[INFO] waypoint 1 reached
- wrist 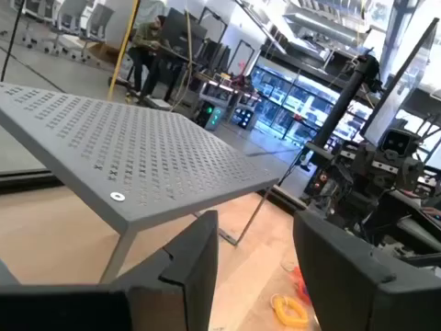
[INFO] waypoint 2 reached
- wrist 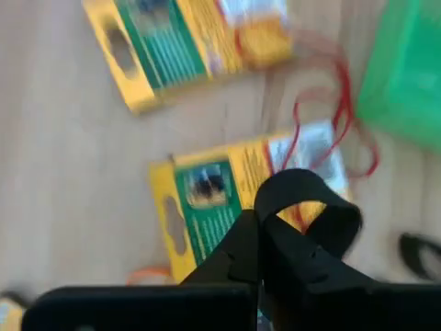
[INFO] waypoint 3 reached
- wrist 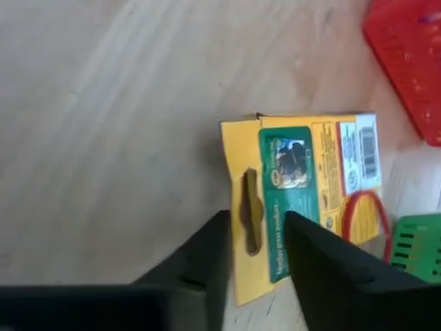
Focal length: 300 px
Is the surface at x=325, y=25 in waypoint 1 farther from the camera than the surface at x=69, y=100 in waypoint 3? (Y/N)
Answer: Y.
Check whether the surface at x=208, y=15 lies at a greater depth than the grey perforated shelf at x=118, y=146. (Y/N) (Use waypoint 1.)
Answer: Y.
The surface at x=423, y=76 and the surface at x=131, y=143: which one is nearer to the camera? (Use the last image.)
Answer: surface at x=131, y=143
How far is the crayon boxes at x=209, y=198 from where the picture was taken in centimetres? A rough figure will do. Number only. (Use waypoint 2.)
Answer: 17
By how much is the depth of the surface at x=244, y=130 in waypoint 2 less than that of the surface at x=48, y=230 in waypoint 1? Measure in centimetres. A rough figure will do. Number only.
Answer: 15
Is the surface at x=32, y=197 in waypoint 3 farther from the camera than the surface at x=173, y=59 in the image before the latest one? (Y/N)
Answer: N.
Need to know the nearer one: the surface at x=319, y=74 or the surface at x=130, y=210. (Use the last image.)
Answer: surface at x=130, y=210
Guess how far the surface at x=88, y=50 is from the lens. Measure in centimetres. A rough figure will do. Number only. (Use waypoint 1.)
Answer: 459
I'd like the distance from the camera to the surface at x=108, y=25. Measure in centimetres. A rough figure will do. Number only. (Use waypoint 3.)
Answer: 9
